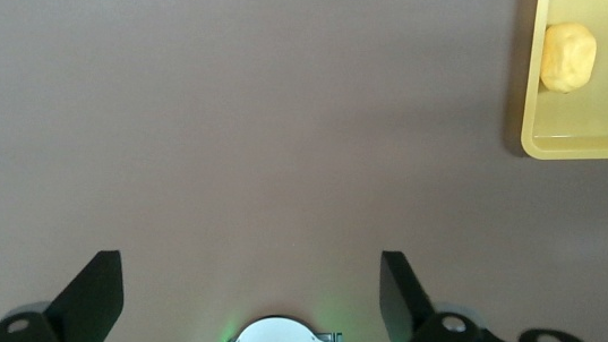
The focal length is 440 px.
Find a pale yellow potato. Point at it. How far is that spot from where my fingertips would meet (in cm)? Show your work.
Where the fingertips would meet: pixel (252, 280), depth ~ 16.4 cm
Pale yellow potato: pixel (568, 46), depth ~ 56.4 cm
Ahead = object depth - fingertip depth = 56.4 - 16.4 = 40.0 cm
Right of the fingertips ~ 38.5 cm
Down from the fingertips ~ -15.0 cm
Total distance = sqrt(ahead**2 + right**2 + down**2) = sqrt(40.0**2 + 38.5**2 + (-15.0)**2) = 57.5 cm
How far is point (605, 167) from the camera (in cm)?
62.8
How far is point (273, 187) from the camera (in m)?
0.665
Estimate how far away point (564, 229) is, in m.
0.655
